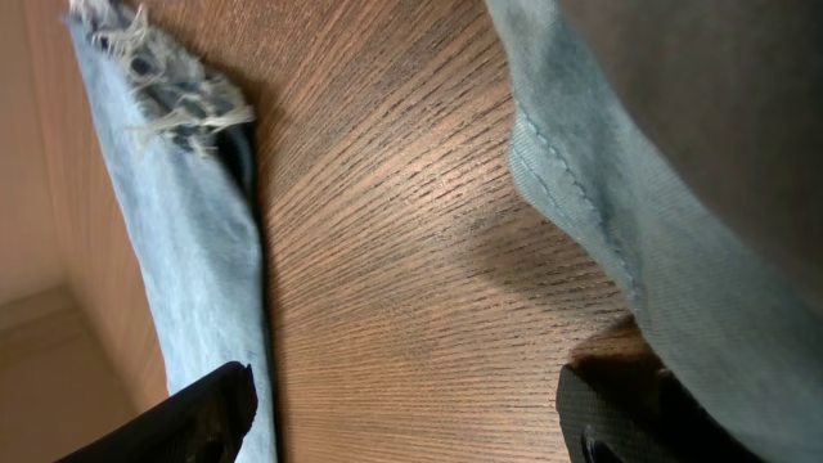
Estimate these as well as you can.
sideways offset the grey garment at (729,326) vs gripper
I need it in mm.
Answer:
51 millimetres to the right to line up with the grey garment at (729,326).
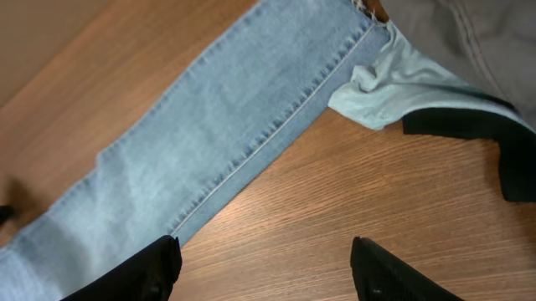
sideways offset the jeans at (246,99) vs gripper
I need it in mm.
Answer:
23 millimetres to the left to line up with the jeans at (246,99).
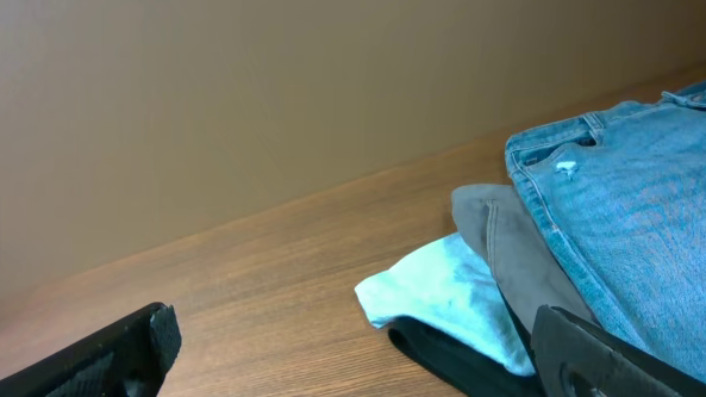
sideways offset the jeans at (625,172) vs gripper
I need it in mm.
Answer:
231 millimetres to the right to line up with the jeans at (625,172).
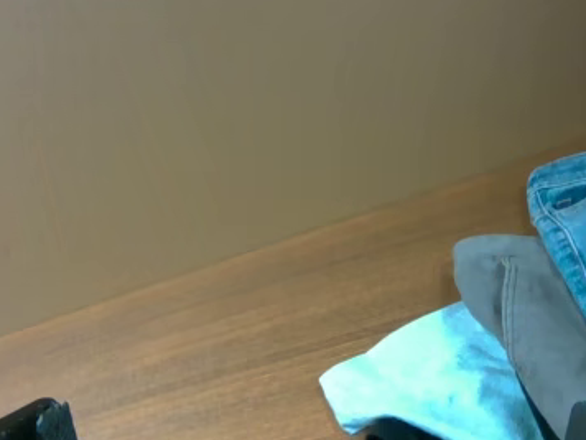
sideways offset the pale-blue cloth at (433,379) vs gripper
I need it in mm.
Answer:
72 millimetres to the right to line up with the pale-blue cloth at (433,379).
